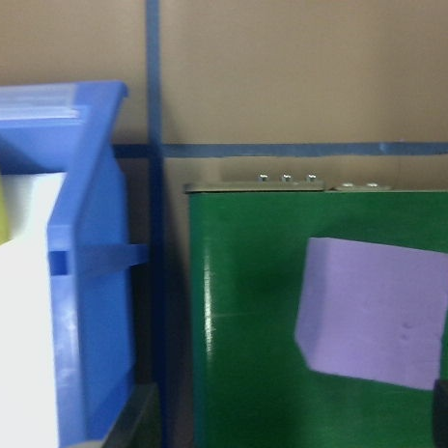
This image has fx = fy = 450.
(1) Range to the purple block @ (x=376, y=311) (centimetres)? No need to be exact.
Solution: 25 centimetres
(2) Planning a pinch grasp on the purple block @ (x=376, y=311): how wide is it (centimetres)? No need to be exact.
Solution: 8 centimetres
